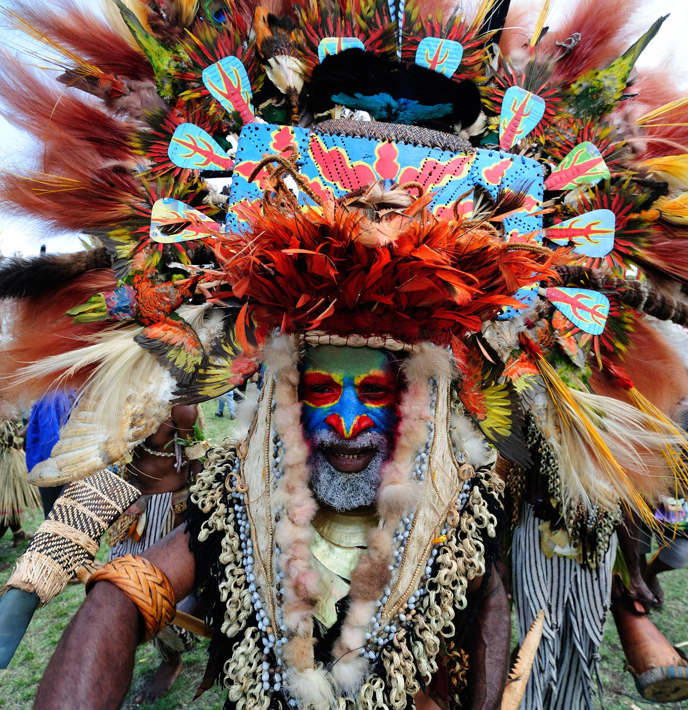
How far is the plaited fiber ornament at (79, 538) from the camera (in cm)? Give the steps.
Edge pixels: (116, 474), (27, 591)
Actual span: about 17.4 cm
Span in pixels = sqrt((116 - 27)^2 + (591 - 474)^2) = 147 px
Focal length: about 1260 px
Distance = focal length * actual span / span in pixels = 1260 * 17.4 / 147 = 149.1 cm
